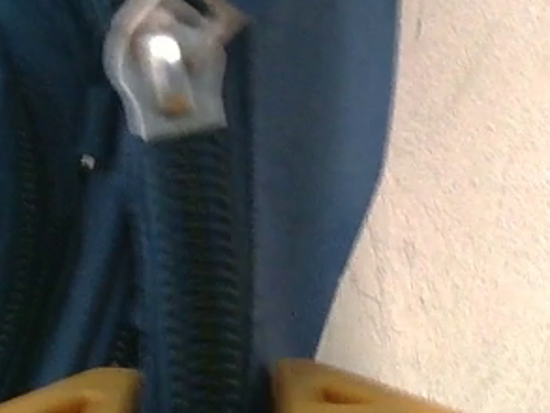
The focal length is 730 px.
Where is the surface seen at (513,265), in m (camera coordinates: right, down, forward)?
(0.049, 0.012, 0.161)

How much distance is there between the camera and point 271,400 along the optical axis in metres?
0.086

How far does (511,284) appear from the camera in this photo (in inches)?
6.34

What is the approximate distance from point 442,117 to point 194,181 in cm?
10.9

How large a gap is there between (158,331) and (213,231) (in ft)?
0.038

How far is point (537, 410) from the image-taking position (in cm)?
15.7

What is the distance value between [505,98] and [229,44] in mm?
109

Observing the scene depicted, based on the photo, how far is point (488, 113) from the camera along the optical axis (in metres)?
0.166

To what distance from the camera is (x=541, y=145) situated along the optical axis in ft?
0.528

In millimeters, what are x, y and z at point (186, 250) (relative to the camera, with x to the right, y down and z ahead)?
(-9, 4, 75)

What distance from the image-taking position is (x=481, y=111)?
167mm

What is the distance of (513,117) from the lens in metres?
0.164

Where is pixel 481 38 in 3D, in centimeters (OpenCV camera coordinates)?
(4.7, -3.8, 16.8)

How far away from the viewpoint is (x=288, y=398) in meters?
0.082

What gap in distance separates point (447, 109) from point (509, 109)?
0.013 metres

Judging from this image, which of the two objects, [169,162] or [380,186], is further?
[380,186]

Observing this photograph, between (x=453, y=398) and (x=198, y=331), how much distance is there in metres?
0.102

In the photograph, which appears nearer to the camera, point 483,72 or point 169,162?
point 169,162

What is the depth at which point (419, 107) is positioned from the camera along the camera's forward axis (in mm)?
172
